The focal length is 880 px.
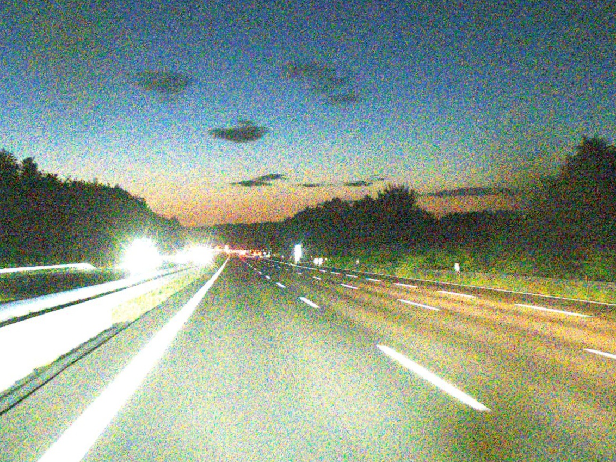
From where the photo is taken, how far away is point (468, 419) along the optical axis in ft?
28.7

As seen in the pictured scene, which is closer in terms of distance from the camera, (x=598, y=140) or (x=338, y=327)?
(x=338, y=327)

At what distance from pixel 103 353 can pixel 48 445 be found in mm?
6686

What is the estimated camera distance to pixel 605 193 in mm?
42938

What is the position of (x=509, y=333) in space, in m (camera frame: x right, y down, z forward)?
(4.22, 2.06, 18.67)

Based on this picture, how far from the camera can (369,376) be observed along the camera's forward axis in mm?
11483

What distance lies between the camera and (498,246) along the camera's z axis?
58.5 metres

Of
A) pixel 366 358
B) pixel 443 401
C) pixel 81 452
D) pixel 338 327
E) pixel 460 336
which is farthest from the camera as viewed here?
pixel 338 327

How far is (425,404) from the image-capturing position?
9.43 meters

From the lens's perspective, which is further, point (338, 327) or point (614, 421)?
point (338, 327)

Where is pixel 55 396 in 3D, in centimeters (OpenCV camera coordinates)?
(-272, 170, 930)

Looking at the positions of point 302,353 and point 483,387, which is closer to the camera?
point 483,387

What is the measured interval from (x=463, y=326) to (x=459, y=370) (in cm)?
827

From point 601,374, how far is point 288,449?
22.5 ft

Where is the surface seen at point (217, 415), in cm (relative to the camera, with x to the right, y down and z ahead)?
(-88, 172, 853)

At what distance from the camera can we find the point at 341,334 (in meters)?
17.6

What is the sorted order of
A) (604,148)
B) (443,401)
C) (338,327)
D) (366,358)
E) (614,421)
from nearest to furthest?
1. (614,421)
2. (443,401)
3. (366,358)
4. (338,327)
5. (604,148)

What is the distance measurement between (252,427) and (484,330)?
1237 cm

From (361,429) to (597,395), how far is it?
384 centimetres

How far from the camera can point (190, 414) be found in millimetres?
8542

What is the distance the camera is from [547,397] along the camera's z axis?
1018cm

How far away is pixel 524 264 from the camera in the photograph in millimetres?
53137

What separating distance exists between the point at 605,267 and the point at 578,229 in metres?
2.98
